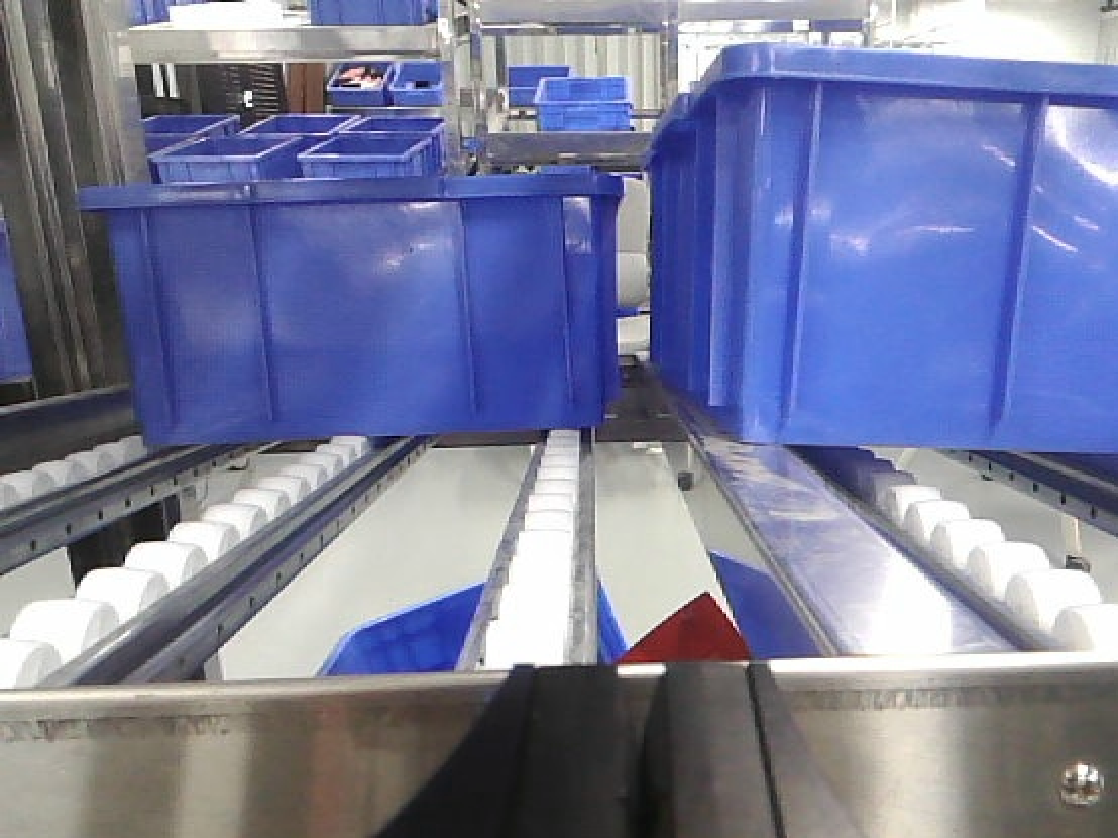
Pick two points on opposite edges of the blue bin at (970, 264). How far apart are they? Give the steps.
Physical span ~ 17.4 cm
Edges: (965, 446), (976, 58)
Apparent span = sqrt((976 - 965)**2 + (446 - 58)**2) = 388 px
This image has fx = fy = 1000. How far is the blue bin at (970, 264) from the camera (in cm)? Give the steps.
Depth = focal length * physical span / apparent span = 1000 * 17.4 / 388 = 44.8 cm
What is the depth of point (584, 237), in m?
0.654
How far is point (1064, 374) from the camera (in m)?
0.480
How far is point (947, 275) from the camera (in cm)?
46.2
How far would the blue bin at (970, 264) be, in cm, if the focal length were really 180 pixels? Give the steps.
Depth = focal length * physical span / apparent span = 180 * 17.4 / 388 = 8.1 cm
